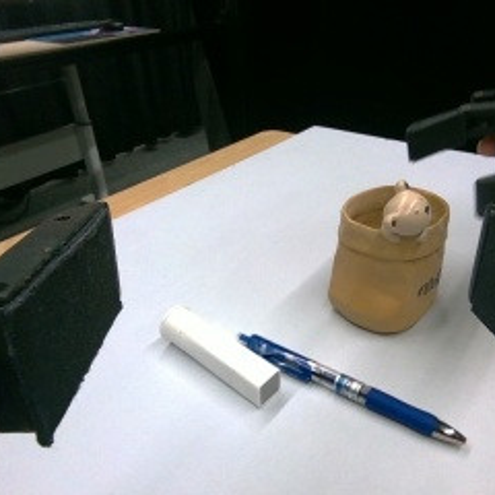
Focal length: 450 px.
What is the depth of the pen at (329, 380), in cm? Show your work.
True size: about 14.6 cm
Edge pixels: (240, 340), (465, 442)
Size in pixels = sqrt((465 - 240)^2 + (442 - 340)^2) = 247 px
Distance = focal length * true size / size in pixels = 450 * 14.6 / 247 = 26.6 cm
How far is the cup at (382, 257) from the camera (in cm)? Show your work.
True size: about 6.9 cm
Edge pixels: (336, 250), (440, 267)
Size in pixels = sqrt((440 - 336)^2 + (267 - 250)^2) = 105 px
Distance = focal length * true size / size in pixels = 450 * 6.9 / 105 = 29.6 cm
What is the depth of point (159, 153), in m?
2.535
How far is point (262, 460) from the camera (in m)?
0.236
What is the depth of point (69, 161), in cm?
183.4
